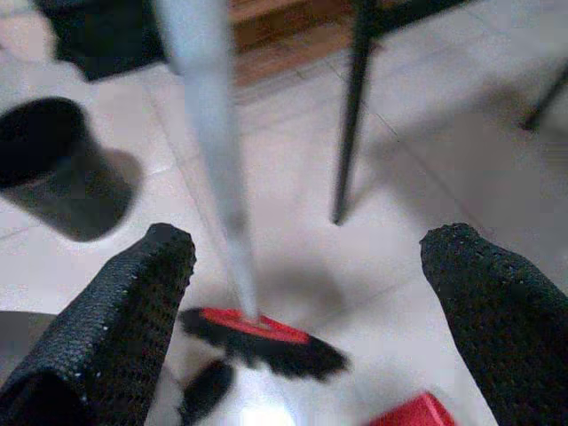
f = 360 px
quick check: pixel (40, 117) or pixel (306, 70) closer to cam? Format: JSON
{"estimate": "pixel (40, 117)"}
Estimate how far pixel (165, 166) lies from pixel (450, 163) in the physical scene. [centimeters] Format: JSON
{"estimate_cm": 76.5}
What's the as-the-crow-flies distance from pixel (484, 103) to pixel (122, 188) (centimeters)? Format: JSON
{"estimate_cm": 98.9}
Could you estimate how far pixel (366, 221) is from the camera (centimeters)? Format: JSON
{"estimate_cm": 85.4}
